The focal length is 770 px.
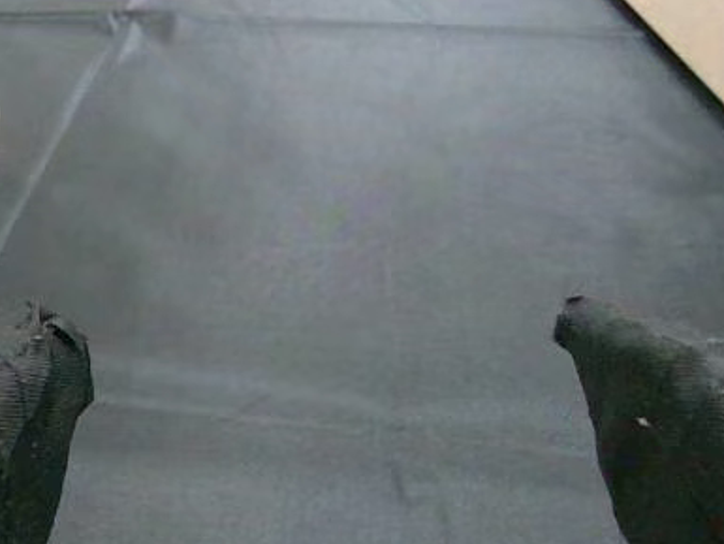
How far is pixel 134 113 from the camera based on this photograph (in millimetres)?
270

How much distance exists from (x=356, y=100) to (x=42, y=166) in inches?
4.48

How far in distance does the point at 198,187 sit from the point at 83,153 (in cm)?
4.6

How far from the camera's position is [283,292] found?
0.211 meters

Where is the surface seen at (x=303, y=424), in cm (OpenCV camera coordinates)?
(-1.4, 3.6, 18.1)

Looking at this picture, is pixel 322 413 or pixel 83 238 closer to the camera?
pixel 322 413

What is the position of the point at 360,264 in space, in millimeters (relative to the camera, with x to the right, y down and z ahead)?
(-1, -2, 220)

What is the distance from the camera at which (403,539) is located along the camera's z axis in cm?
16.2

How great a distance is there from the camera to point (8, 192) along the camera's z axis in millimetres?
238

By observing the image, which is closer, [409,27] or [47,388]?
[47,388]

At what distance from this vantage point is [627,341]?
92 mm

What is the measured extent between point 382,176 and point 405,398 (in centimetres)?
8.7

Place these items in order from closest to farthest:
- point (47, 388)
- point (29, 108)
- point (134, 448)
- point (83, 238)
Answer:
1. point (47, 388)
2. point (134, 448)
3. point (83, 238)
4. point (29, 108)

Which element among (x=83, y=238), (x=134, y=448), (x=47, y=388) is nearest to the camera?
(x=47, y=388)

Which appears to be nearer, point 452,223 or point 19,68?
point 452,223

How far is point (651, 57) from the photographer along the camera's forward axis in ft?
1.017

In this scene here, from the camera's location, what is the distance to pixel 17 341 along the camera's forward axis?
0.080 m

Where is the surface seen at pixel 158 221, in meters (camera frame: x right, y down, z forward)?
(-0.063, -0.016, 0.230)

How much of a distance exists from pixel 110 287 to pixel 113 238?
2.1 centimetres

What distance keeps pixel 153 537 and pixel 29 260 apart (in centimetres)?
9.9

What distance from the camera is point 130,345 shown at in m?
0.195

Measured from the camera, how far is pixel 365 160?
0.833 ft

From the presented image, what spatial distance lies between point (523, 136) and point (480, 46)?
0.062m
